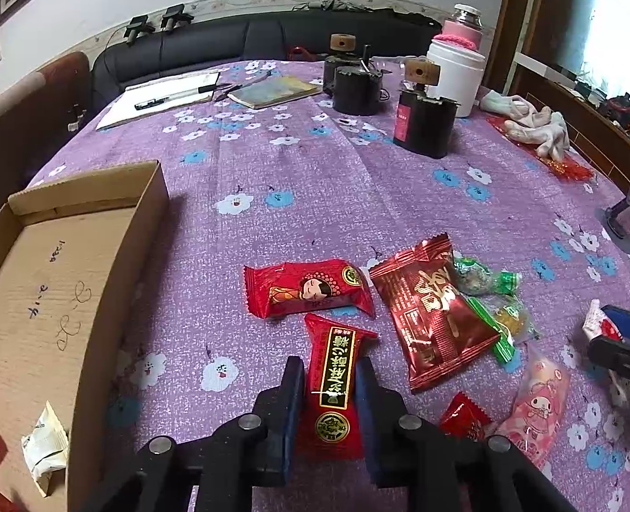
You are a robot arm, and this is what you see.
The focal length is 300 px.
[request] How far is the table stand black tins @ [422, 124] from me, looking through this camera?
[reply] 0.240 m
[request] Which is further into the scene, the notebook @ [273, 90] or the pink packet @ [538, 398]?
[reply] The notebook
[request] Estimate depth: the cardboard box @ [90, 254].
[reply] 0.169 m
